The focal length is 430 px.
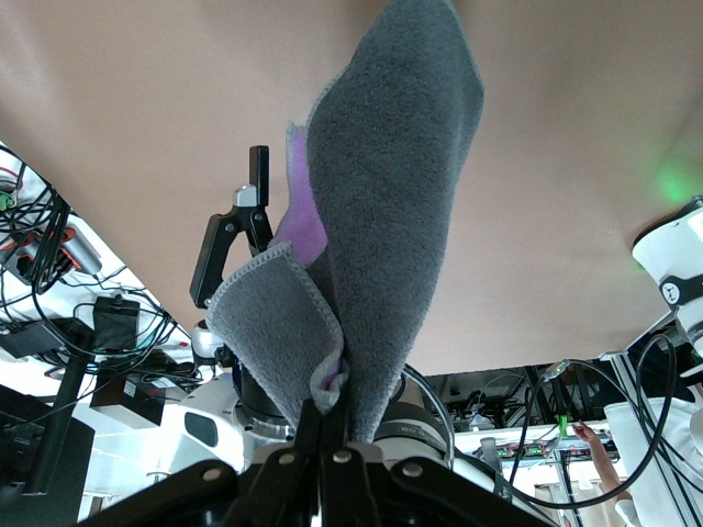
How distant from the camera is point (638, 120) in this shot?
0.569 meters

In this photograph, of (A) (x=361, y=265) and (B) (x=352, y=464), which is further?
(A) (x=361, y=265)

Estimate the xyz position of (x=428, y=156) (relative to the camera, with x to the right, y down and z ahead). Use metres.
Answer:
(0.031, -0.045, 0.177)

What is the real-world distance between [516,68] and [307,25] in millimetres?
247

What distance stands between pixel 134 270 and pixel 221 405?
1.733 feet

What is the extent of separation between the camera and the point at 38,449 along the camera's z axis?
34.22 inches

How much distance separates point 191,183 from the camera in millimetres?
610

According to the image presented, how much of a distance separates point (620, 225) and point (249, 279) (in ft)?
2.621

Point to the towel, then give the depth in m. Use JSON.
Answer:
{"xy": [385, 220], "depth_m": 0.166}

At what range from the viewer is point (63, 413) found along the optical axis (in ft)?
3.004

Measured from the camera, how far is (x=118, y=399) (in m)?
1.088

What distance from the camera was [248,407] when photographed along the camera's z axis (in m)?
0.327

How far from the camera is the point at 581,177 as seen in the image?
25.69 inches

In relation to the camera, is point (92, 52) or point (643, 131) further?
point (643, 131)

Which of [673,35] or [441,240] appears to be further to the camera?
[673,35]

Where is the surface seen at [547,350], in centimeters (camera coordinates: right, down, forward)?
(57.4, 25.4, 125.5)

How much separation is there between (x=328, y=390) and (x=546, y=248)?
76.9 cm

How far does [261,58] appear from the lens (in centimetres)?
46.6
